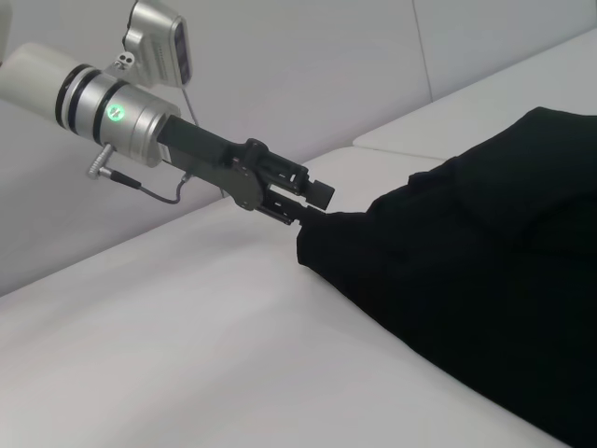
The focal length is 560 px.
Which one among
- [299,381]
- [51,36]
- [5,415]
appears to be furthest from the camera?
[51,36]

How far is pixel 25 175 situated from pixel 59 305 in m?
0.18

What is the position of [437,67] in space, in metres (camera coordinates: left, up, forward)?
(-0.219, 0.259, 0.929)

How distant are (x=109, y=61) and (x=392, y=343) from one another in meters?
0.52

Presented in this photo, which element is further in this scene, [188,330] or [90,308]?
[90,308]

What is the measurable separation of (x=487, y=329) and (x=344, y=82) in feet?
1.91

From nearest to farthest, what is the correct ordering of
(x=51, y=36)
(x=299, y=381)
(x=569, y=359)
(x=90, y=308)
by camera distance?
(x=569, y=359), (x=299, y=381), (x=90, y=308), (x=51, y=36)

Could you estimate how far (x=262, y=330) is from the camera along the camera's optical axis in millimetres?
435

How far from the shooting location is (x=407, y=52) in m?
0.90

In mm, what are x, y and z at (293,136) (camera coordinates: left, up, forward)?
(16, 134, 846)

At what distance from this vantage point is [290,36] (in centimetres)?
80.2

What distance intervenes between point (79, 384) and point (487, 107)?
647 millimetres

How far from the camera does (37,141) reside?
680 millimetres

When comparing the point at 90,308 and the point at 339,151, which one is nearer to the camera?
the point at 90,308

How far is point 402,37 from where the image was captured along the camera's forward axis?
884mm

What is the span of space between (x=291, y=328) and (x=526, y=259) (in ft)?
0.59

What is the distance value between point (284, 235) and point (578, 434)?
376 mm

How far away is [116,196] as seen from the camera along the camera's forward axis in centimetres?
73.8

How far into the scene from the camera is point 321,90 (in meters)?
0.85

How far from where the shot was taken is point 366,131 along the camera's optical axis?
901 mm

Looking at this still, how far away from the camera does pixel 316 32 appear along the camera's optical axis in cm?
81.8

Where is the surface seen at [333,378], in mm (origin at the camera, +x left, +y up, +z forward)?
(-19, -96, 357)

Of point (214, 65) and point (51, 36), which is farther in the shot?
point (214, 65)
